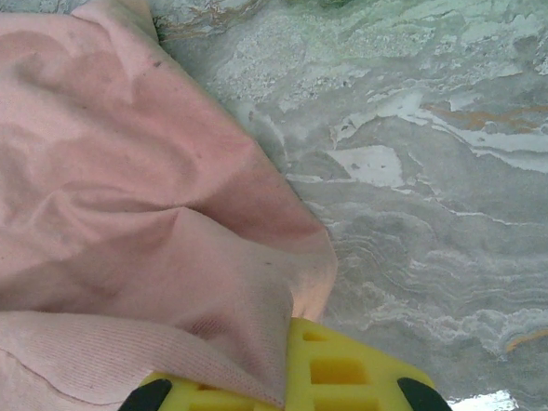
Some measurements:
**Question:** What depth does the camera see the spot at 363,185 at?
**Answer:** about 173 millimetres

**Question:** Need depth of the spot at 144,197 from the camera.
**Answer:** about 188 millimetres

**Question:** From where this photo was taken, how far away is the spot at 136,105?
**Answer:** about 186 millimetres

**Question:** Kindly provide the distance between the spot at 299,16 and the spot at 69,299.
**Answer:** about 193 millimetres

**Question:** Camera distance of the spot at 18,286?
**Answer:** about 198 millimetres

